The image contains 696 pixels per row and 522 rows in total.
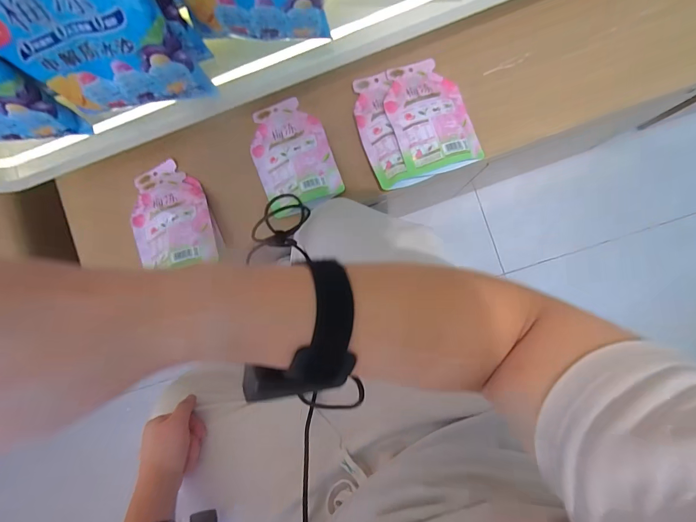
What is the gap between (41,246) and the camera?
2.365 feet

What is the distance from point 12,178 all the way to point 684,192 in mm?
1507

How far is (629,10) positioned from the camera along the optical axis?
1.931 ft

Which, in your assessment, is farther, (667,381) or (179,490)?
(179,490)

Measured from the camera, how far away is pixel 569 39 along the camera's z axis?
0.641 meters

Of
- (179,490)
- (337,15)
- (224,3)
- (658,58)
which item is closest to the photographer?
(224,3)

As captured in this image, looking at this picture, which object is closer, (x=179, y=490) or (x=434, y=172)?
(x=179, y=490)

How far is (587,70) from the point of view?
25.51 inches

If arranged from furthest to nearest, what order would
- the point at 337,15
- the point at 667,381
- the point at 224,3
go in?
the point at 337,15
the point at 224,3
the point at 667,381

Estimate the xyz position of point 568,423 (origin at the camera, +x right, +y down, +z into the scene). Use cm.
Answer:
(10.2, 7.5, 16.0)

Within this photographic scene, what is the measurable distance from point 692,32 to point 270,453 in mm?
911

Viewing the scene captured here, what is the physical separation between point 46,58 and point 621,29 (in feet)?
2.742

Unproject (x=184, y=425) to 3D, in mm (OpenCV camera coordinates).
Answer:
(-217, 219, 461)

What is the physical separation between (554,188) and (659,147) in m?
0.292

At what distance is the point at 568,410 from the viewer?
162 mm

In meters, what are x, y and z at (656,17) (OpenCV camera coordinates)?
(0.511, -0.404, 0.577)

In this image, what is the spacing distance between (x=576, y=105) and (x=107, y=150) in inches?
33.61

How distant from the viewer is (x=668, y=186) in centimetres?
96.2

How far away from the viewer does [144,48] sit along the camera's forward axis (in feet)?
1.149

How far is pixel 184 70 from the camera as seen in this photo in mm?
390

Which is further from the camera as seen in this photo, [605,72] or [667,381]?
[605,72]

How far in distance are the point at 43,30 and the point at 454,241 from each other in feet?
2.866

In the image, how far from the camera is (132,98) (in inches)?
16.23
